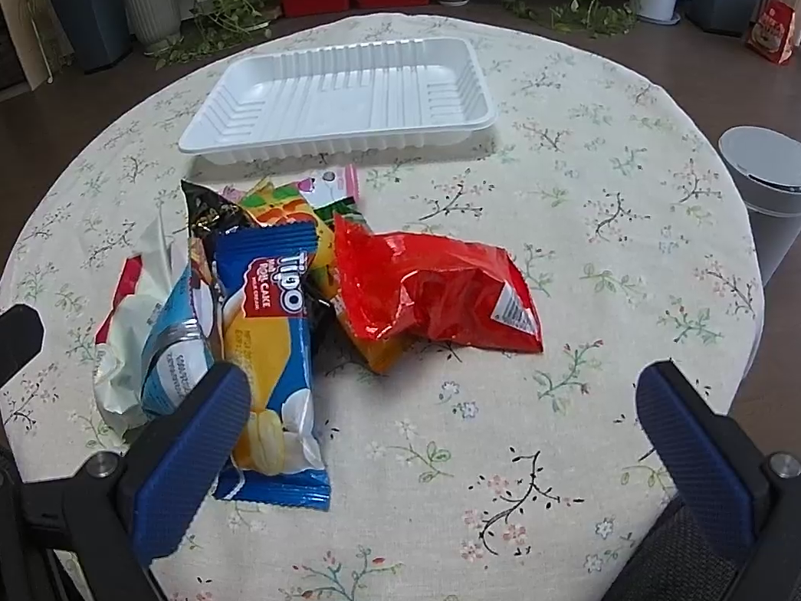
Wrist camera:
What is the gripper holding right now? Nothing, its jaws are open
7 cm: is the red bag seen at (433, 290) wider than that? Answer in JSON. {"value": false}
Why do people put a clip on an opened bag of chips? To keep them from going stale
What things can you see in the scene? Snack packets, a white tray, a round table with a floral cloth, a white bin, plants and pots
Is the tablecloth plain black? No, it's pale with a floral pattern
